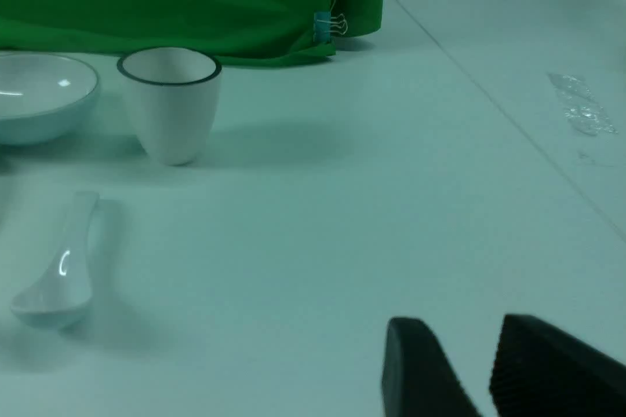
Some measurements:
I'd like to know the width of the cup seen at [177, 126]. Answer: 7.0 cm
